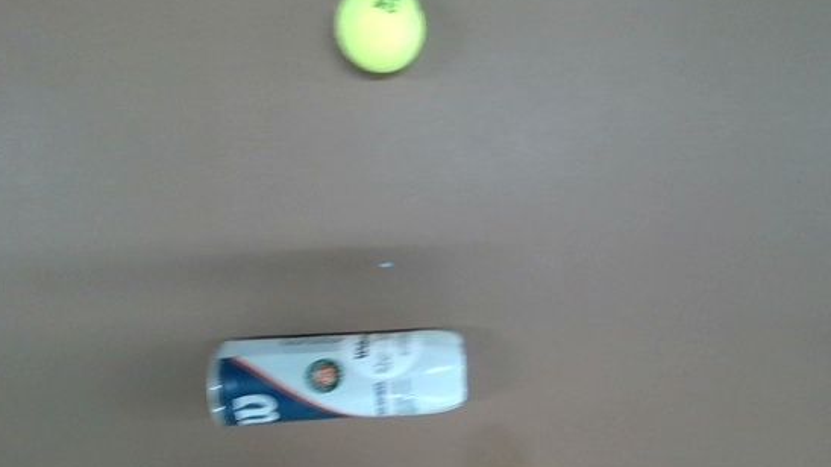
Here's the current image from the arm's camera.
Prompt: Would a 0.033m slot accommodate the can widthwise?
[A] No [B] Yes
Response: A

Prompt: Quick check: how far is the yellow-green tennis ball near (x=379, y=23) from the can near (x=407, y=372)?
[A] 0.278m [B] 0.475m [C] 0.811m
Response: A

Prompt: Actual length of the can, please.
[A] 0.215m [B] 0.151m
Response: A

